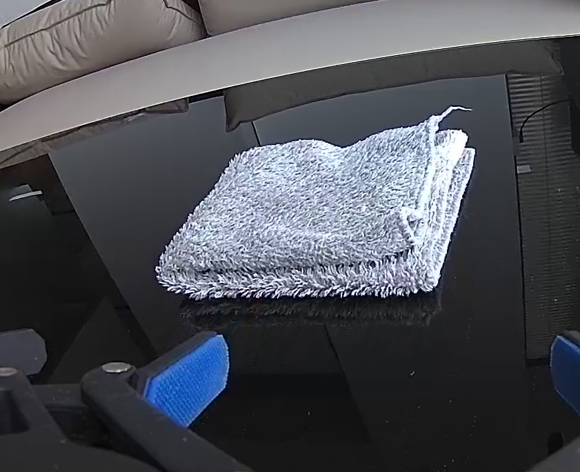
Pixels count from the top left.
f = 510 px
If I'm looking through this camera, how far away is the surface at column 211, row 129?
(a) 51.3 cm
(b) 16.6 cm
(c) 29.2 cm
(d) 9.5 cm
(a)
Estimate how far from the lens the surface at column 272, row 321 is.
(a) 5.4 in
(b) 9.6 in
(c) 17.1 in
(b)
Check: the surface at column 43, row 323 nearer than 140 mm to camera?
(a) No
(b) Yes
(a)
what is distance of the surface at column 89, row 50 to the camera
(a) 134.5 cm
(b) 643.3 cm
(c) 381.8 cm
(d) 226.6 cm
(a)
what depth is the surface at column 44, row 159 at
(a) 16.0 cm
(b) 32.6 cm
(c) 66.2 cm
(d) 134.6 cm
(c)
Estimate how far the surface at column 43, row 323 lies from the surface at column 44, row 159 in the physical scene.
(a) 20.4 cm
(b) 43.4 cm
(b)
